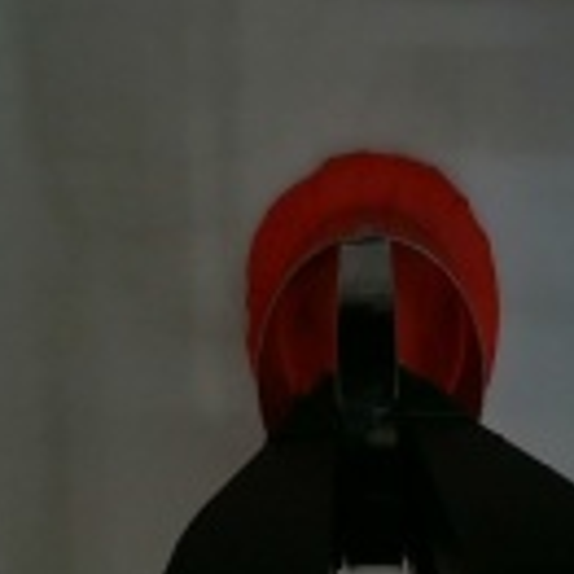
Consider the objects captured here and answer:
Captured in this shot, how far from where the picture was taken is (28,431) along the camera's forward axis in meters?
0.24

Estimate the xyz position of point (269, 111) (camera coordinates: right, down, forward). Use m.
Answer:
(-0.005, -0.041, 0.218)

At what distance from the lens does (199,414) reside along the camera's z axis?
0.775ft

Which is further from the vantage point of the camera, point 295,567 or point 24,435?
point 24,435

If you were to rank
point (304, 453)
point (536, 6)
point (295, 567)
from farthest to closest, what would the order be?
1. point (536, 6)
2. point (304, 453)
3. point (295, 567)

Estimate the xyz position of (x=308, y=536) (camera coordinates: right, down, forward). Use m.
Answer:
(0.003, 0.023, 0.083)

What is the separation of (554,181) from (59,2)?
16.0 cm

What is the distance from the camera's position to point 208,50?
0.22m

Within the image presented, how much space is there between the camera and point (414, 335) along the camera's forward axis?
0.677ft

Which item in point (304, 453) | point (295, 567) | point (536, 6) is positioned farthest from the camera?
point (536, 6)

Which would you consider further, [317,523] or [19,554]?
[19,554]

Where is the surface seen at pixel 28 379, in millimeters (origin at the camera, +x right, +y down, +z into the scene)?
(-89, 24, 242)

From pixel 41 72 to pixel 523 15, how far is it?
5.94 inches

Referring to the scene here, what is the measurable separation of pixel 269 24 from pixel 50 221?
0.09 metres

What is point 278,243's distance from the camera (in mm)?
216

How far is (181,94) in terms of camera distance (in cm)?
22.0

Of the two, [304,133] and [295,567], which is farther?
[304,133]

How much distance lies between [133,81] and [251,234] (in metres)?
0.05

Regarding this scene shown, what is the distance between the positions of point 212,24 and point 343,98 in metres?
0.04

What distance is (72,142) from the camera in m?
0.23

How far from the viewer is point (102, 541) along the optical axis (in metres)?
0.25

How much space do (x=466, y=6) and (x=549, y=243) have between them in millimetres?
61

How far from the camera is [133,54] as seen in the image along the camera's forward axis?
22.0cm
